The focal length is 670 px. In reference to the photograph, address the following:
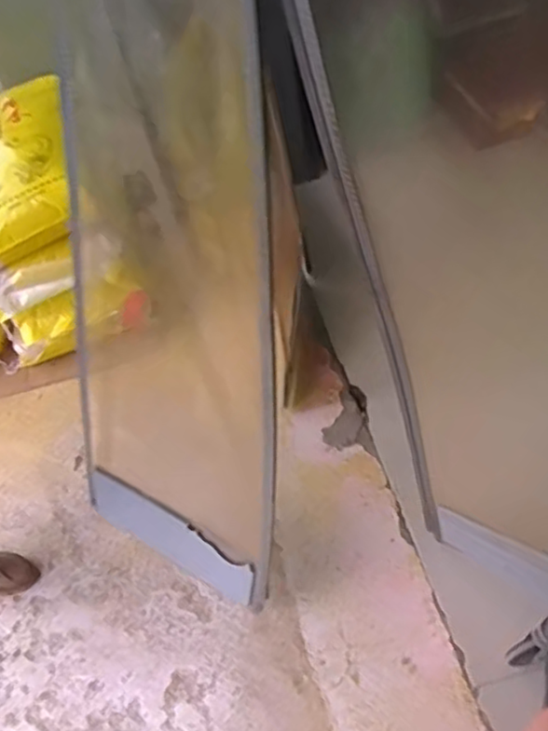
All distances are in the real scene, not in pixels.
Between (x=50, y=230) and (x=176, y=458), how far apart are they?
603 millimetres

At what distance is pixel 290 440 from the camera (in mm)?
1574

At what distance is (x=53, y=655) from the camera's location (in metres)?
1.372

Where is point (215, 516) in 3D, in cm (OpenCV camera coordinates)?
(-13.4, 34.8, 152.7)

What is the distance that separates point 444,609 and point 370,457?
1.205 ft

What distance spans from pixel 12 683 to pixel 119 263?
0.946m

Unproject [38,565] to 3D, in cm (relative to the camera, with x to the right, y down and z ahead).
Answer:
(-54.0, 46.1, 149.9)

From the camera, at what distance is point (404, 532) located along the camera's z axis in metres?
1.388

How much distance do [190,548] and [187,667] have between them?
0.782ft

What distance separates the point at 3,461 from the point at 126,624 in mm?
594

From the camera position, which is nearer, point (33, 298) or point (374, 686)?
point (374, 686)

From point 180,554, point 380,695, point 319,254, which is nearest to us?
point 380,695

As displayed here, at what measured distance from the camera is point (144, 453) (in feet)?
4.926

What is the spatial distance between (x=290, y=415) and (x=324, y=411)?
0.275 feet

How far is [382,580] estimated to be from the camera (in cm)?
134.4

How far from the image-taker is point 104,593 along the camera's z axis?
1433 millimetres

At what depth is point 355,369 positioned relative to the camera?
163.3cm

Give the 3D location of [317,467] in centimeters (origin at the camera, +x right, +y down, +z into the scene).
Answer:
(9.8, 23.4, 152.2)

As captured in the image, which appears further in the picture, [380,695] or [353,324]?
[353,324]

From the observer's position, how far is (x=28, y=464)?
1.697 metres

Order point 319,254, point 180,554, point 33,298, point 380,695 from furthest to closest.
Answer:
point 319,254 > point 33,298 > point 180,554 > point 380,695

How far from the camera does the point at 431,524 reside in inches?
50.56

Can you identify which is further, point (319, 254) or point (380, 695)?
point (319, 254)
